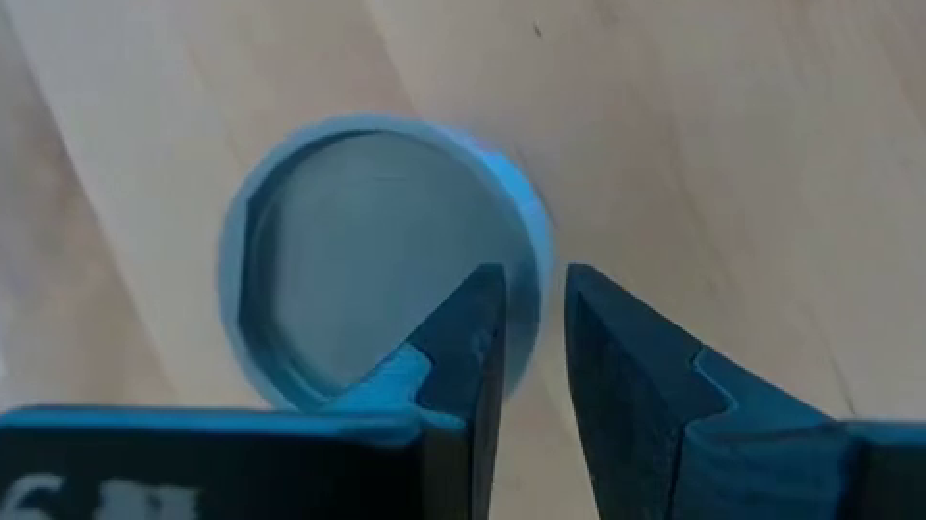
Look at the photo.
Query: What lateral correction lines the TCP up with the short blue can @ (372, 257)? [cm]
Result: My estimate is 3 cm to the left.
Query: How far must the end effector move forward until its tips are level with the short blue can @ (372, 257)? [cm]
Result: Estimated 3 cm.
